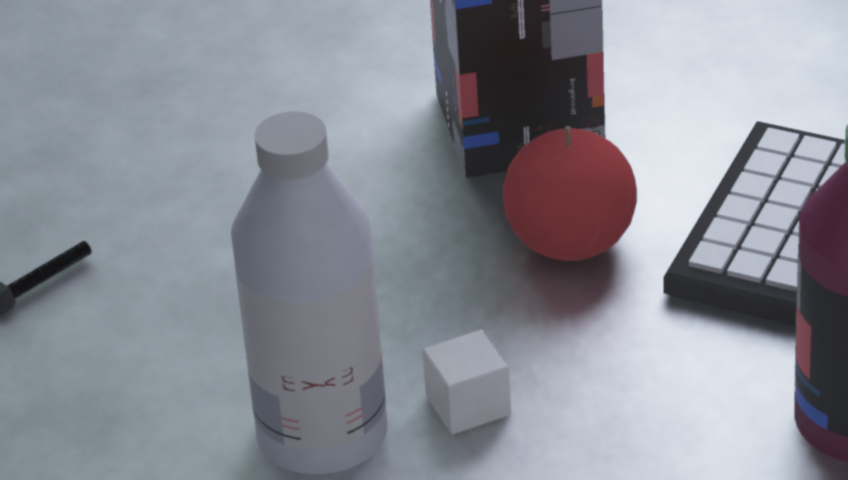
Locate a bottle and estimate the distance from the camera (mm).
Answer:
[308,305], 1258 mm

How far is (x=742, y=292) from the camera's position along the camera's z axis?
137.9cm

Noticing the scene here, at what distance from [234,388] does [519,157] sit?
0.175m

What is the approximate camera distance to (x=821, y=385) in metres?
1.288

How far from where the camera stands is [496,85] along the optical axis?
4.752 ft

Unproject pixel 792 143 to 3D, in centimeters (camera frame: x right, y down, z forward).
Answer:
(18.0, -4.7, 145.9)

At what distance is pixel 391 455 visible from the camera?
1.326 metres

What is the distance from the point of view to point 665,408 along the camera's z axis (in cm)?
134.0

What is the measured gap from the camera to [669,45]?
1559mm

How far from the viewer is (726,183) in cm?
144.2

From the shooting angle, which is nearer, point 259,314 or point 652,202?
point 259,314

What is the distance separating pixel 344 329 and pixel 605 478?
0.445 ft

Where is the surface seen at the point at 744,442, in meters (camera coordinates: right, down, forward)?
(0.142, 0.090, 1.319)

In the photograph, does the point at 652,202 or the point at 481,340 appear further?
the point at 652,202

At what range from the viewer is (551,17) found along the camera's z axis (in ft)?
4.692

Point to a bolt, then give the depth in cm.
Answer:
(41, 275), 142.7 cm

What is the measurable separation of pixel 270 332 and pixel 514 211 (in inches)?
6.97

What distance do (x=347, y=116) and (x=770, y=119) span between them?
0.215 meters
